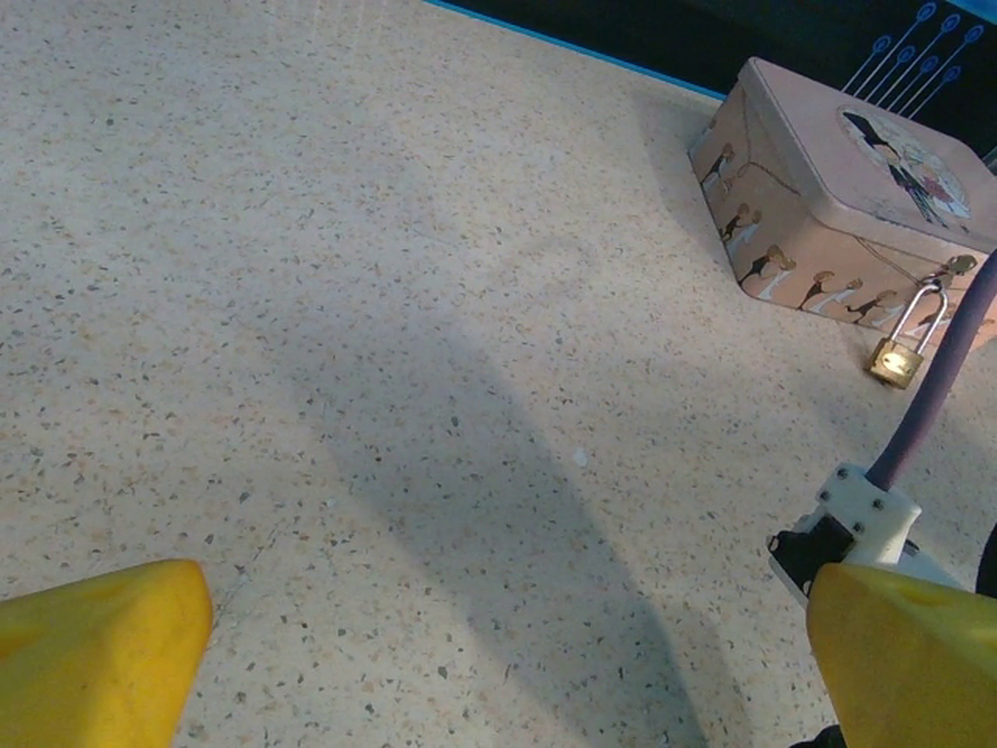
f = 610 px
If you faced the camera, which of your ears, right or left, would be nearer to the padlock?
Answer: left
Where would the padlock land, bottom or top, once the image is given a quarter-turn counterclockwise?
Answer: top
